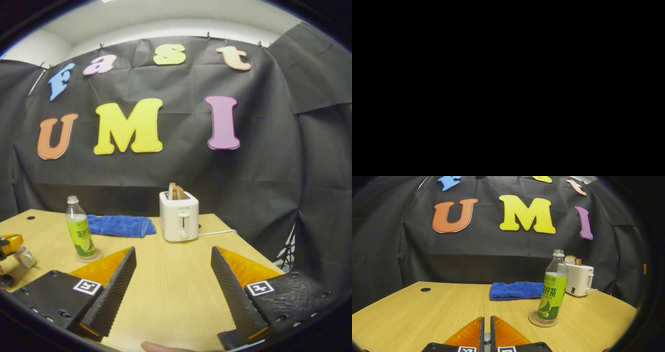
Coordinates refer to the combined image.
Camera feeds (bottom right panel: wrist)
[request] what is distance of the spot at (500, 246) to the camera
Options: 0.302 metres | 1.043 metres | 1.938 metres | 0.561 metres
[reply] 0.561 metres
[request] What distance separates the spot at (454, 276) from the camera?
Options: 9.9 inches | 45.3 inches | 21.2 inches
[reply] 21.2 inches
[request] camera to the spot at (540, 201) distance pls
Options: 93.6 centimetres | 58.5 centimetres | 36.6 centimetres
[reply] 58.5 centimetres
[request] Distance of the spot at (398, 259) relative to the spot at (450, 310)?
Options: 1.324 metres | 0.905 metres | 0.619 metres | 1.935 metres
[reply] 0.619 metres
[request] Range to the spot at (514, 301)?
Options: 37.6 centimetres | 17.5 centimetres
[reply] 37.6 centimetres
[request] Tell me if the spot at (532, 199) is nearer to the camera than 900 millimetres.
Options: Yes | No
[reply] Yes
